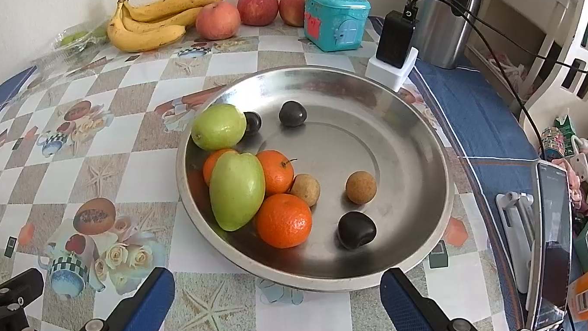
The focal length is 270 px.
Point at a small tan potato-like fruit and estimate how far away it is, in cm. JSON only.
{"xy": [362, 189], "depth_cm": 19.9}
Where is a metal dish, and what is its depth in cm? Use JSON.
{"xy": [357, 126], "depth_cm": 25.9}
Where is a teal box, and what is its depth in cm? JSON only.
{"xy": [335, 14], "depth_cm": 28.6}
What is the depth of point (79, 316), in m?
0.157
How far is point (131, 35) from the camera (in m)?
0.342
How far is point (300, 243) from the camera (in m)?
0.179
